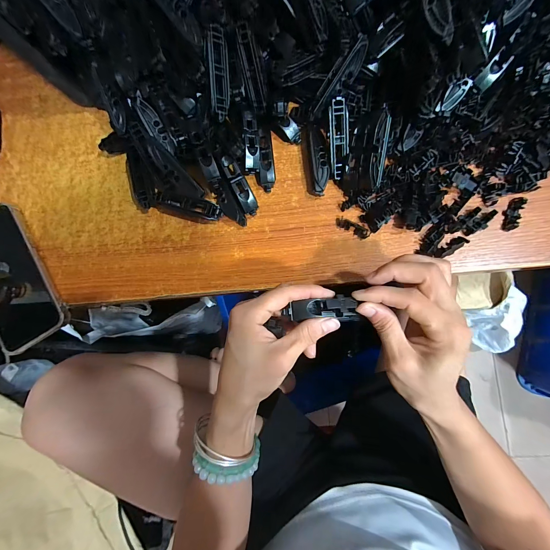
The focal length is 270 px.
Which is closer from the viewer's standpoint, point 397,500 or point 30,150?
point 397,500

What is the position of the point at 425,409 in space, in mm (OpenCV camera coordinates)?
(120, 107, 212)

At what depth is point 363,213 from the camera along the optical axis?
284mm

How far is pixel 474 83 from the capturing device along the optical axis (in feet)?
0.834

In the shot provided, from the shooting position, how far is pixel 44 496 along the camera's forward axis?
0.521 m

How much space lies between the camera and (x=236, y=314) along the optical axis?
0.665 ft

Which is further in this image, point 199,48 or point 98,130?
point 98,130

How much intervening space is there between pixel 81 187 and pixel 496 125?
18.33 inches

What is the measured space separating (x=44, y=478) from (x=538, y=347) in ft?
4.156

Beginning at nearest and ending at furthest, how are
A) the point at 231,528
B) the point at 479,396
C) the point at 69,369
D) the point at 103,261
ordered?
1. the point at 231,528
2. the point at 69,369
3. the point at 103,261
4. the point at 479,396

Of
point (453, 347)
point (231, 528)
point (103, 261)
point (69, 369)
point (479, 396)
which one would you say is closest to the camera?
point (453, 347)

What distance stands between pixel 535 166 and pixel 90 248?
0.481 m

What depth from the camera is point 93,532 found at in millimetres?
569

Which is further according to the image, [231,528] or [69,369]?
[69,369]

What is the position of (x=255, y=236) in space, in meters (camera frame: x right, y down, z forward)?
(-0.021, -0.042, 0.298)

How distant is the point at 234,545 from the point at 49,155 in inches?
18.76

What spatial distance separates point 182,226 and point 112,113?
139mm

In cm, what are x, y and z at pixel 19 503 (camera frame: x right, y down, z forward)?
(-48.2, 43.1, 50.4)

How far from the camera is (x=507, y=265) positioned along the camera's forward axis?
0.268 meters

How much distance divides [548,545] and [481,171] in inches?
13.25

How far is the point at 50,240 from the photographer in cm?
32.3

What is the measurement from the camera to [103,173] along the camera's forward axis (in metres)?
0.326

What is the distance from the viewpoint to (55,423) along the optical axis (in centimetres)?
25.9
